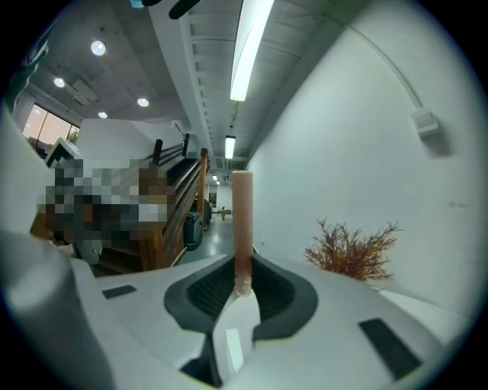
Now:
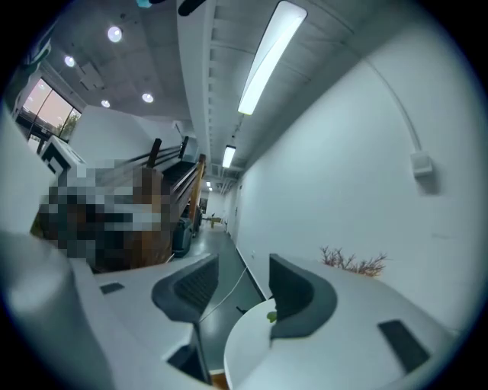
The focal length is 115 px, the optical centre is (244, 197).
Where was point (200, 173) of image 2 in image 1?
[203, 167]
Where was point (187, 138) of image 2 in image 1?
[187, 135]
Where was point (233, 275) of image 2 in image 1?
hidden
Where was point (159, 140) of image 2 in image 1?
[160, 141]
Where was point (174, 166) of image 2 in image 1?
[179, 164]
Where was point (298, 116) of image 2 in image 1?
[292, 95]
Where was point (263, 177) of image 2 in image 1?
[266, 163]
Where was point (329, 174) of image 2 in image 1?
[329, 148]
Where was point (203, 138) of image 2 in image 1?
[201, 132]
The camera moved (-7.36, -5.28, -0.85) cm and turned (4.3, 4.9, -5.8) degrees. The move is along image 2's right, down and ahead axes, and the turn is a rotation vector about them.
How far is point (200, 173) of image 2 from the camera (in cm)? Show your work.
Same point in image 1: (203, 167)
Lens distortion: small
Corrected for the turn = (203, 167) rotated by (-4.3, -4.9, 5.8) degrees = (195, 171)
Shift in x = 195 − 200 = -5 px, too small to triangulate
Depth ≈ 274.2 cm
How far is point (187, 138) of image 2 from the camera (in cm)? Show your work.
Same point in image 1: (187, 135)
Lens distortion: too large to triangulate
Depth ≈ 445.8 cm
